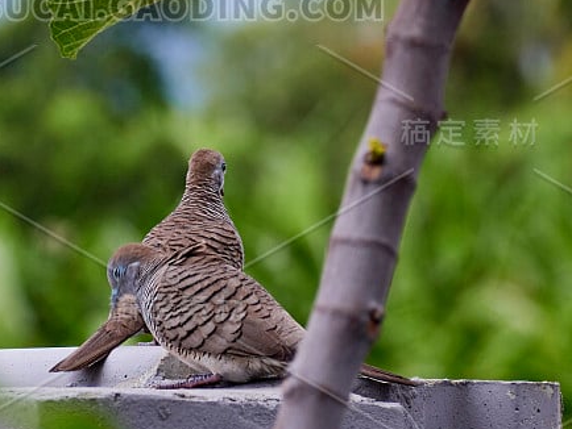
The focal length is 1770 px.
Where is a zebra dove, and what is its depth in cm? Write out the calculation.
Position in the image: (211, 315)
Edges: (111, 262), (411, 383)
Apparent span = sqrt((411 - 111)^2 + (383 - 262)^2) = 323 px
Real span: about 19.5 cm
Depth = focal length * real span / apparent span = 1770 * 19.5 / 323 = 106.9 cm
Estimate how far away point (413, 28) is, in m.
0.75
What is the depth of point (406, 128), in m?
0.73
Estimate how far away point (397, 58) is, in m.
0.75
